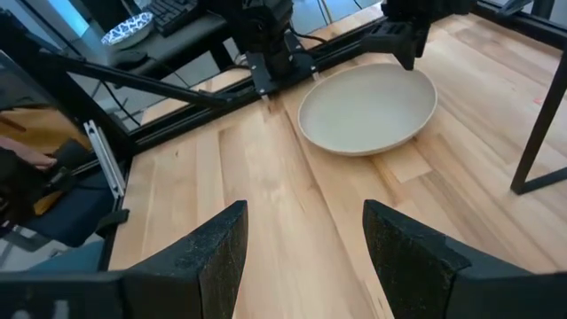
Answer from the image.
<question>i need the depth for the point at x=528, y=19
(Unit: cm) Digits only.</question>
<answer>44.7</answer>
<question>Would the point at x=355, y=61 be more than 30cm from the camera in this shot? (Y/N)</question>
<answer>Y</answer>
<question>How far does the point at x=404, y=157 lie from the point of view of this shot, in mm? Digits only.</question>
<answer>371</answer>
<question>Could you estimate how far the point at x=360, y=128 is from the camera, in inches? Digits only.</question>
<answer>16.8</answer>
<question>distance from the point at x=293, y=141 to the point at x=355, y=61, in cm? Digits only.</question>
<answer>22.2</answer>
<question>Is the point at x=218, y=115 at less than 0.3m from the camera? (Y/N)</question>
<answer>N</answer>
